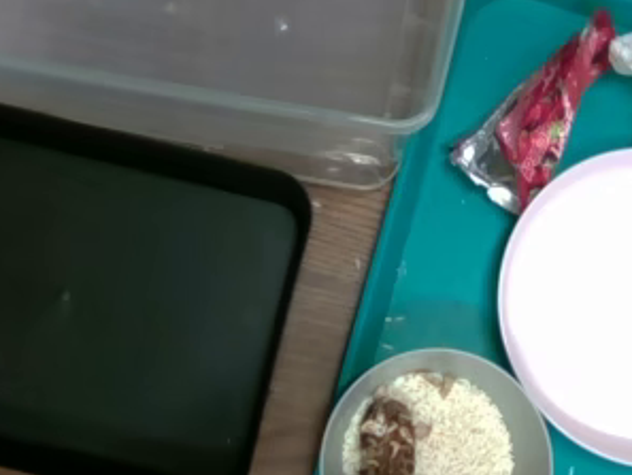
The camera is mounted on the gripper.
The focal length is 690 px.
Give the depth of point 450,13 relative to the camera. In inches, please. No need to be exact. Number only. 13
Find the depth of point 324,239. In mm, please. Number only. 415
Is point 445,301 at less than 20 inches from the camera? yes
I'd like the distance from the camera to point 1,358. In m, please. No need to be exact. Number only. 0.41
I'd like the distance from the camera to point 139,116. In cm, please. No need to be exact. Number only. 37
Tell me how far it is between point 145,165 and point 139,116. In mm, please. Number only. 56
